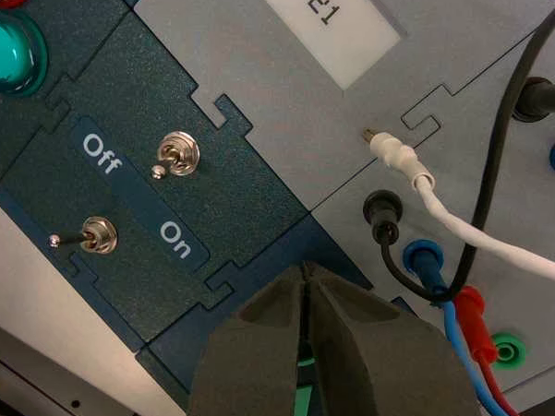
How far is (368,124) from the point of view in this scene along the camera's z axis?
135 millimetres

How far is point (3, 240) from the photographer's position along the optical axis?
0.30 m

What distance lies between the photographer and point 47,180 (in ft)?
0.56

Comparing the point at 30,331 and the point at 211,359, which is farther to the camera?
the point at 30,331

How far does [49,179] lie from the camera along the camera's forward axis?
16.9cm

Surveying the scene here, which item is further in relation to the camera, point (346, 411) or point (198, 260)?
point (198, 260)

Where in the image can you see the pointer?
[302, 362]

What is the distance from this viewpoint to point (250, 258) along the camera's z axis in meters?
0.16

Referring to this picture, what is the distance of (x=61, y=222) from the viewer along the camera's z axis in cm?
17.3

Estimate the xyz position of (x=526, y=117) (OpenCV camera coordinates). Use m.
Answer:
(0.078, -0.028, 0.121)

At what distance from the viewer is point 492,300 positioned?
0.14 meters

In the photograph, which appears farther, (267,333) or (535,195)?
(535,195)

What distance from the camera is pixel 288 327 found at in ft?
0.28

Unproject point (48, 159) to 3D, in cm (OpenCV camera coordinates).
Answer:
(-9.7, -2.1, 16.6)

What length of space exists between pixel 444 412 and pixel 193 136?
0.392 feet

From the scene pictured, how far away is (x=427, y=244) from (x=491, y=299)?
0.03 metres
